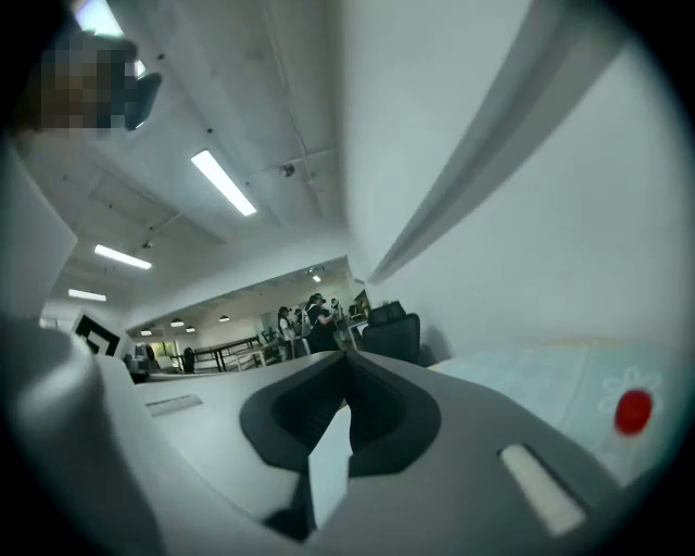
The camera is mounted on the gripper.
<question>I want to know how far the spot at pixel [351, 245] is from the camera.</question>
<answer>About 3.38 m.</answer>
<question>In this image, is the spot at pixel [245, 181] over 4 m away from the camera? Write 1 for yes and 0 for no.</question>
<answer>0</answer>
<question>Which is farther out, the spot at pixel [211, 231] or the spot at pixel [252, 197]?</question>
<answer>The spot at pixel [211, 231].</answer>
